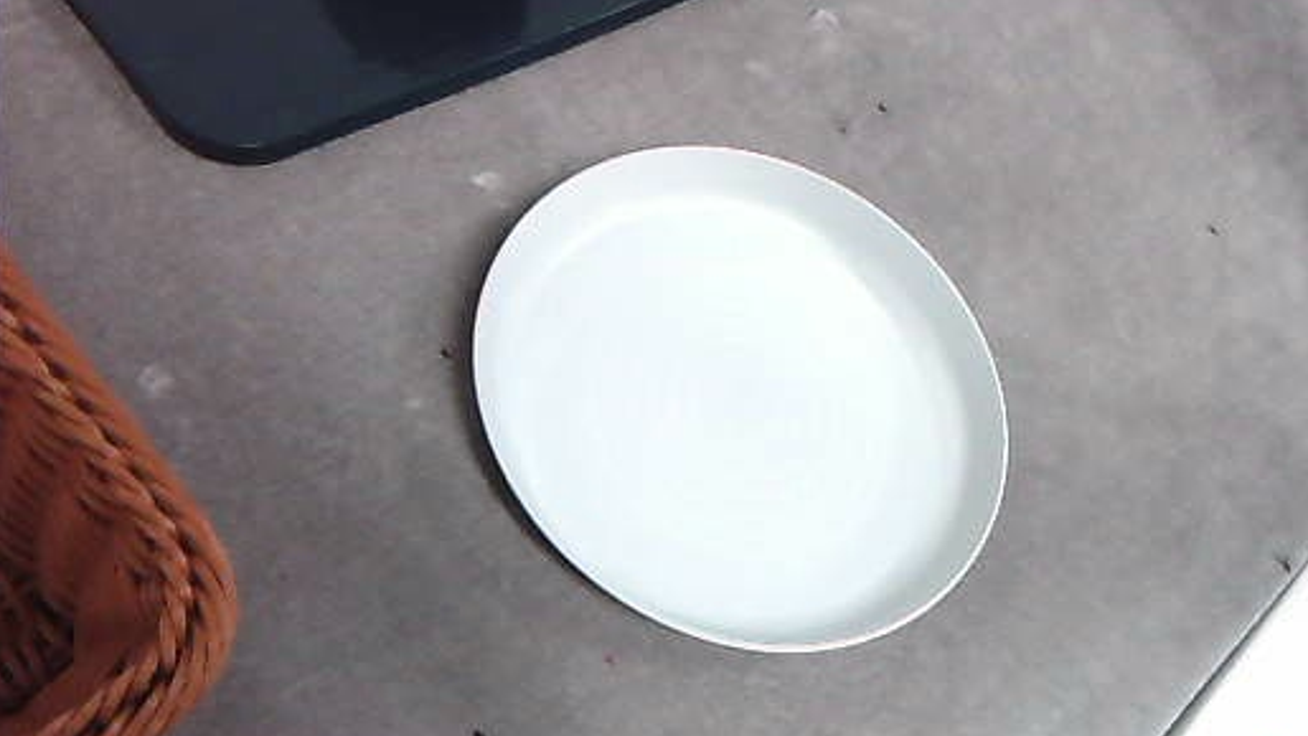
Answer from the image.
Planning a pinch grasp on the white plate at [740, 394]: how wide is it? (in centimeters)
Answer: Best guess: 18.7cm.
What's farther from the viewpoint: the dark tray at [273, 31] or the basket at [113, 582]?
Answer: The dark tray is more distant.
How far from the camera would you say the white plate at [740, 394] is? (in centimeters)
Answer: 39.9cm, roughly.
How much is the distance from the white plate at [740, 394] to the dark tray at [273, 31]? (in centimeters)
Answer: Around 19.1cm, point to point.
